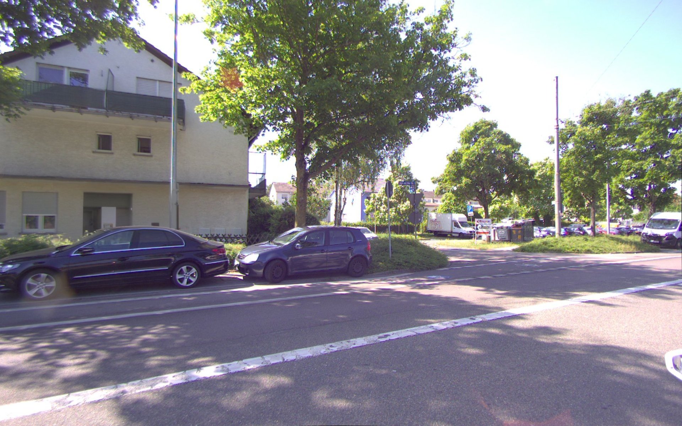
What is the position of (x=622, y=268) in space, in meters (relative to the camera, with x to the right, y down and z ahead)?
(8.69, 1.60, 10.90)

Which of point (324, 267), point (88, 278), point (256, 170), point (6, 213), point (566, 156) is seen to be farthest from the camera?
point (566, 156)

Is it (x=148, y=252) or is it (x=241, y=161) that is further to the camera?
(x=241, y=161)

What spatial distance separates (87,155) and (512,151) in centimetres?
2703

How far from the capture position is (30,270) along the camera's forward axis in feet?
22.9

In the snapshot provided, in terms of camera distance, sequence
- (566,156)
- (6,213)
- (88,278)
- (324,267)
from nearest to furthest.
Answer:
1. (88,278)
2. (324,267)
3. (6,213)
4. (566,156)

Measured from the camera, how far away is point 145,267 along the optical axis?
795cm

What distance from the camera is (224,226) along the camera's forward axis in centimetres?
1810

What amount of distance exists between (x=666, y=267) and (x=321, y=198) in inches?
669

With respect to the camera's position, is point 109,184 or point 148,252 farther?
point 109,184

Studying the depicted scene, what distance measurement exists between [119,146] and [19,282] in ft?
36.5

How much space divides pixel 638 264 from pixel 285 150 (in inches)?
561

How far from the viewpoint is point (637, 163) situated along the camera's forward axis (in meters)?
26.1

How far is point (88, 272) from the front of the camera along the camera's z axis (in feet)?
24.3

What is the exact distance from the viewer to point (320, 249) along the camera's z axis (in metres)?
10.0

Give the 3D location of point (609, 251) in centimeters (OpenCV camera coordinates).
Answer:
(1386, 180, 1823)

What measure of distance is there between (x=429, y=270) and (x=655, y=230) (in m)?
23.3

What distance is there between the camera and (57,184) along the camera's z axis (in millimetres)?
15458

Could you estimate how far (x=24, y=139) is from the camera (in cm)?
1501

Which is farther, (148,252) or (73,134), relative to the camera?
(73,134)

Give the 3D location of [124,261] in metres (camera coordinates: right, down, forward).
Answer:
(-4.86, 0.98, 7.75)

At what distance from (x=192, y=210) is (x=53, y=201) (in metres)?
5.65

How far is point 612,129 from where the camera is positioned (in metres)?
23.5
